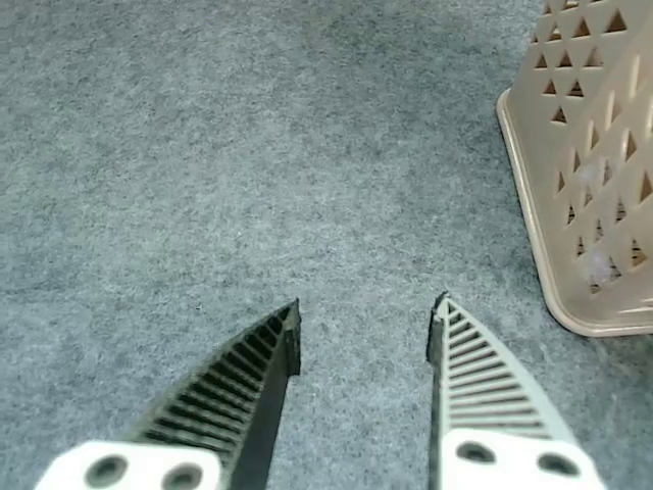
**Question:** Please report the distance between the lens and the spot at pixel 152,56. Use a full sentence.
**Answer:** The distance from the camera to the spot at pixel 152,56 is 29.2 centimetres.

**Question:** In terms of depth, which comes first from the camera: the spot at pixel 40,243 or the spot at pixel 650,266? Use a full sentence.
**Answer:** Comparing the spot at pixel 40,243 with the spot at pixel 650,266, the nearer to the camera is the spot at pixel 650,266.

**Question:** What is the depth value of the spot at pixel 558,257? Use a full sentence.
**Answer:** The z-distance from the camera to the spot at pixel 558,257 is 20.5 centimetres.

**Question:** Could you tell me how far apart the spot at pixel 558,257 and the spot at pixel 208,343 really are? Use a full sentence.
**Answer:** The estimated distance from the spot at pixel 208,343 to the spot at pixel 558,257 is 16.2 centimetres.

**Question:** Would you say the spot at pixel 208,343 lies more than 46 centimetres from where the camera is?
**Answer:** Nope.

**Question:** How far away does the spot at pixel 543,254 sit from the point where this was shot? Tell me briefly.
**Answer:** The depth of the spot at pixel 543,254 is 21.1 centimetres.

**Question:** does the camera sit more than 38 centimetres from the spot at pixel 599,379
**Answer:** Nope.

